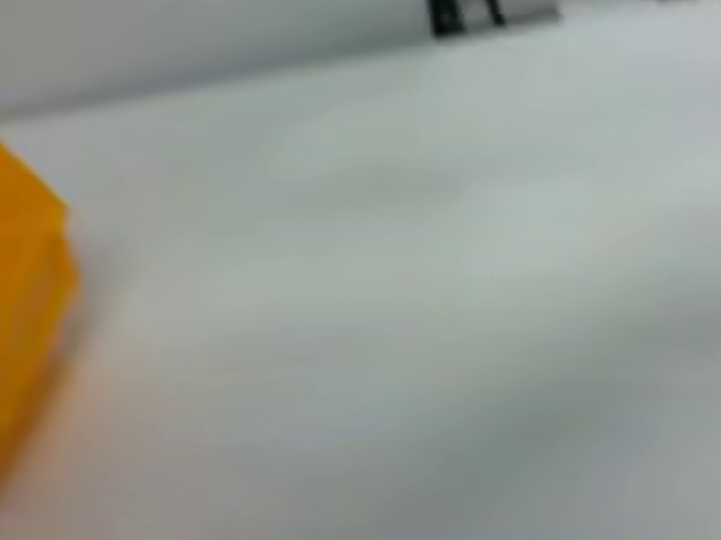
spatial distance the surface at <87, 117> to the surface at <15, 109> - 0.052 m
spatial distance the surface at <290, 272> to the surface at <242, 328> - 0.051 m
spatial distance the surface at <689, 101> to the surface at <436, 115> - 0.149 m
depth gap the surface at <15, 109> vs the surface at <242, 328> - 0.315 m
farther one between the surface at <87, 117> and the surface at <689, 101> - the surface at <87, 117>
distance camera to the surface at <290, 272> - 0.598 m
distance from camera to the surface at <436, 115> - 0.745 m
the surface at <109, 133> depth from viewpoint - 0.835 m
